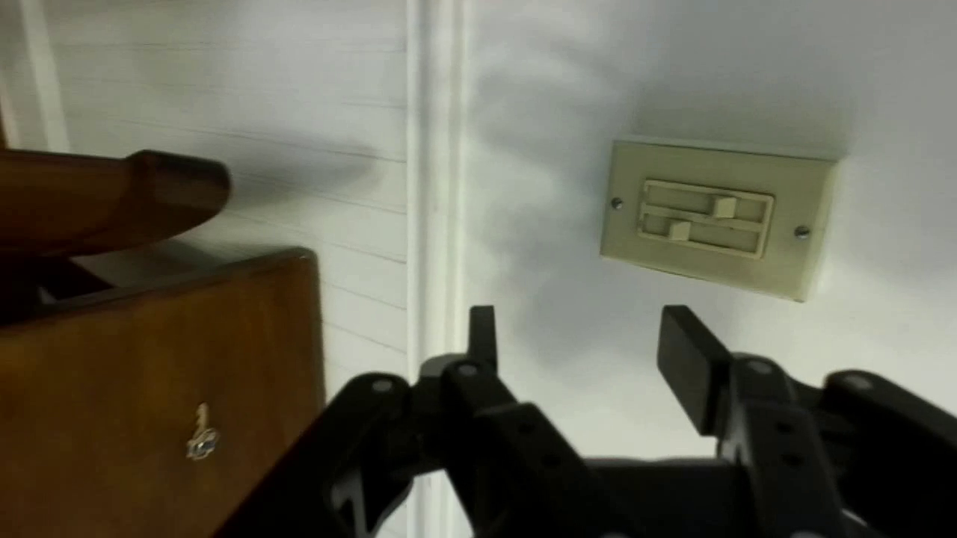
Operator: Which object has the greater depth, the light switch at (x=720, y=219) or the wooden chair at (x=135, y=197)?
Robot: the light switch
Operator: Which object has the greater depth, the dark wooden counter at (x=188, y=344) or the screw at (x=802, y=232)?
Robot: the dark wooden counter
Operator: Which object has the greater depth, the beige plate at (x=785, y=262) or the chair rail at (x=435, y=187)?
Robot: the chair rail
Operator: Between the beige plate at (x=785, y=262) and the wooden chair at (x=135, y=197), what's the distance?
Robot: 31 cm
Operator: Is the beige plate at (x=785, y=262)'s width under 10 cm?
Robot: yes
